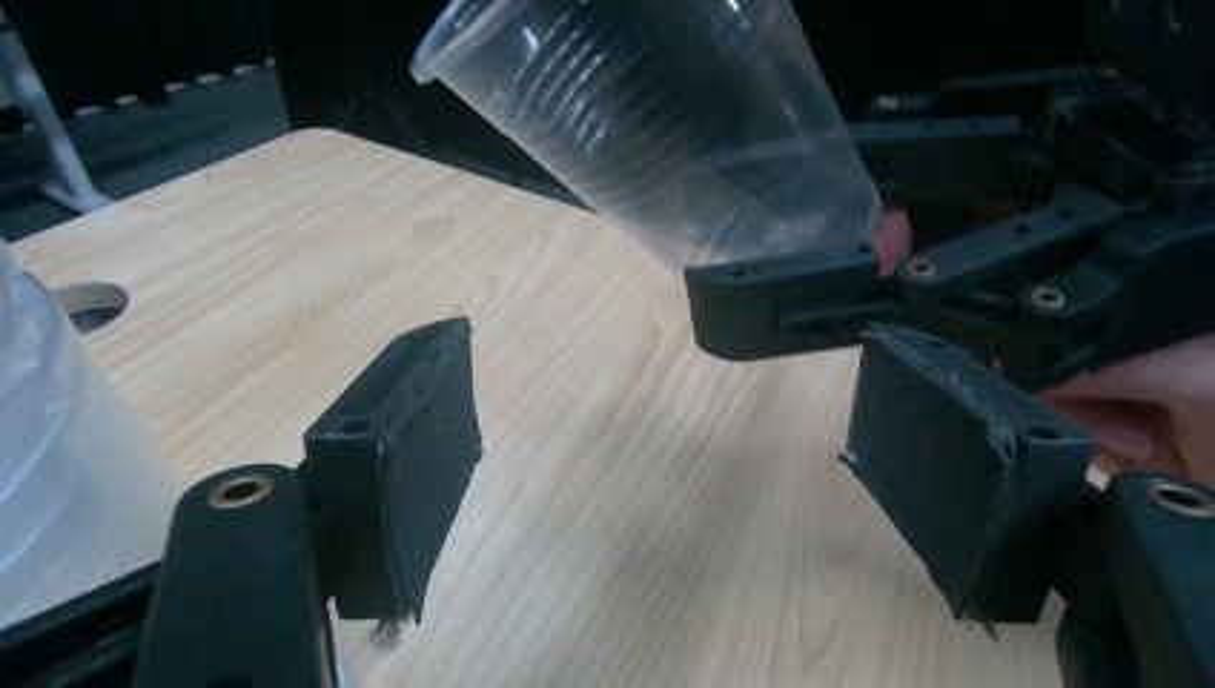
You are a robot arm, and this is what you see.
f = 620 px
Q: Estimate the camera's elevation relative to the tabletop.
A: 22.0cm
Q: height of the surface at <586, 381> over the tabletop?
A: 0.0cm
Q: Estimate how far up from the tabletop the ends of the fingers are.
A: 14.2cm
